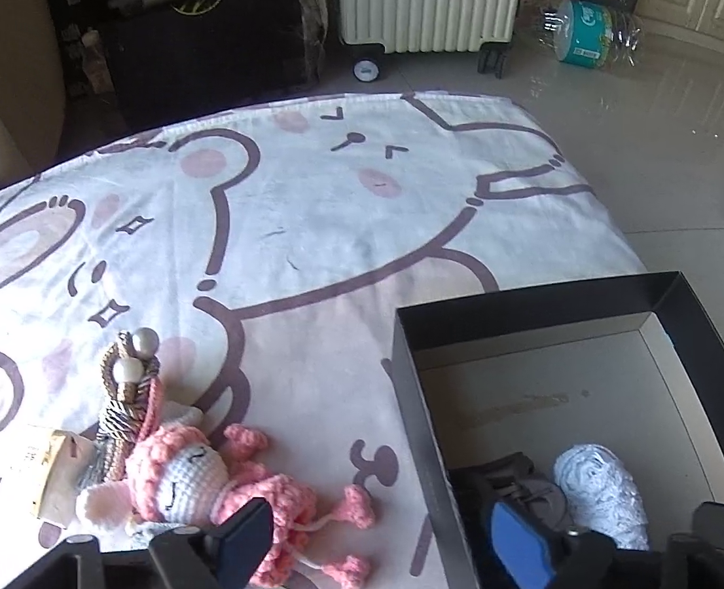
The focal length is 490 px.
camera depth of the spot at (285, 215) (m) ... 0.400
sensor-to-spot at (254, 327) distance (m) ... 0.329
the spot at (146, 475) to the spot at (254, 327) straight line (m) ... 0.138
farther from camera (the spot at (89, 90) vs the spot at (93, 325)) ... spot at (89, 90)
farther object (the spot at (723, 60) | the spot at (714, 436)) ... spot at (723, 60)
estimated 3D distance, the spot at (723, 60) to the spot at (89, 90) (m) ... 2.007
